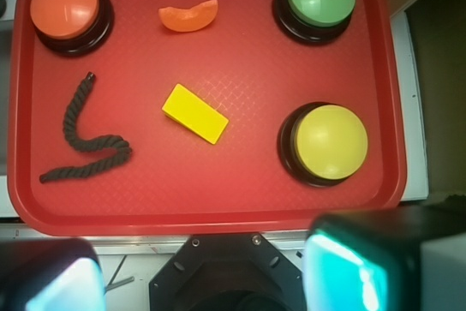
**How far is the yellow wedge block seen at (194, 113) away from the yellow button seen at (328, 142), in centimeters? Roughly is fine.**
13

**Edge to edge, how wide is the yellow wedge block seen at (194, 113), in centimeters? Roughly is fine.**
3

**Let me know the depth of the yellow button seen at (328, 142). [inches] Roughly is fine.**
10

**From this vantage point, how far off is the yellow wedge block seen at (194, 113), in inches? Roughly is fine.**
11

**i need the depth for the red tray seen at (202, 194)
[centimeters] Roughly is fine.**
29

